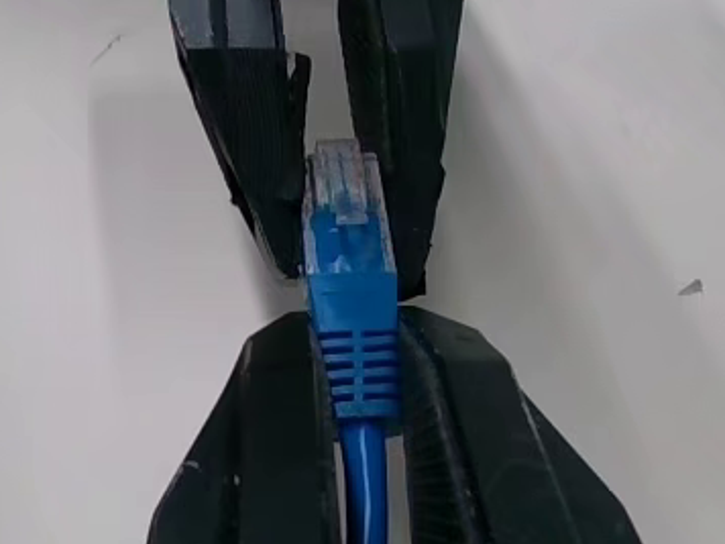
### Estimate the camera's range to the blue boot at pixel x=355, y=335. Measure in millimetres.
Approximately 94mm.

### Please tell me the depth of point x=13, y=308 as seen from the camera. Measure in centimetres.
Approximately 16.1cm.

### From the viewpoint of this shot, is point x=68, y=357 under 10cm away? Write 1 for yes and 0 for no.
0

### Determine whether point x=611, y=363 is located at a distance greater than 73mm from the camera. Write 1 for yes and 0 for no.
1

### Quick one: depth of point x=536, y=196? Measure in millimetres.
Approximately 189mm.

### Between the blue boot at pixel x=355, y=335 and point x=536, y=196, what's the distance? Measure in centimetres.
Approximately 10.6cm.

